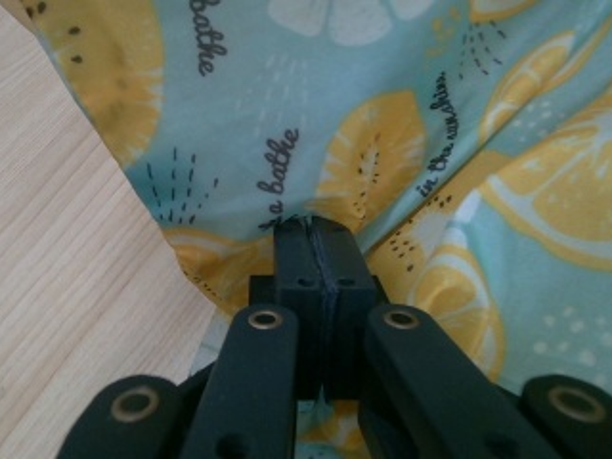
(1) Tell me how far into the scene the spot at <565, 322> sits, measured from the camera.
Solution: 0.100 metres, roughly.
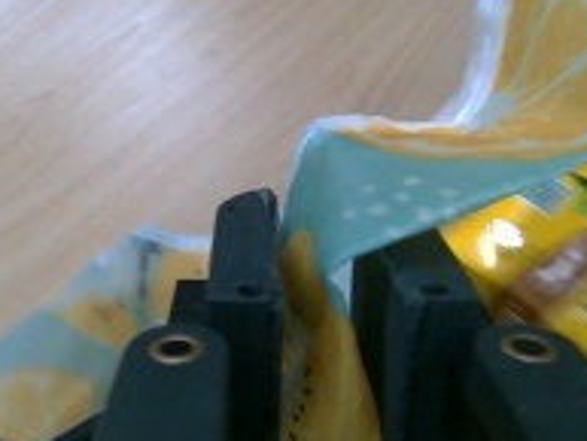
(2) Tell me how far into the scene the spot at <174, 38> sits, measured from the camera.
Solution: 0.393 metres, roughly.
